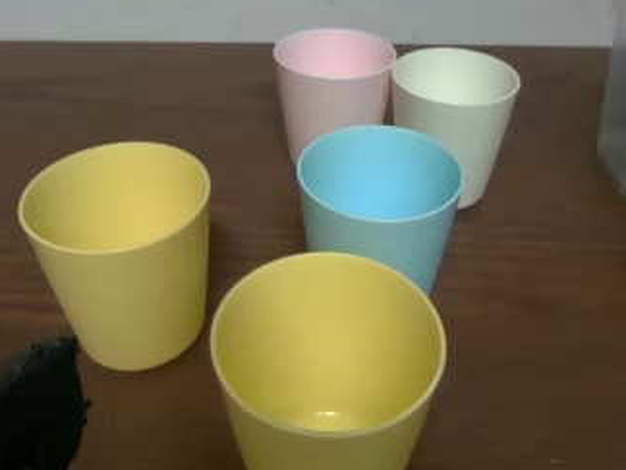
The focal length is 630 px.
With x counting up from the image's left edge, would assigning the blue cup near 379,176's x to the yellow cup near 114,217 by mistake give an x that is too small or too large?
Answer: Too large
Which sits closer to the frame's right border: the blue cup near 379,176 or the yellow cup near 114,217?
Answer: The blue cup
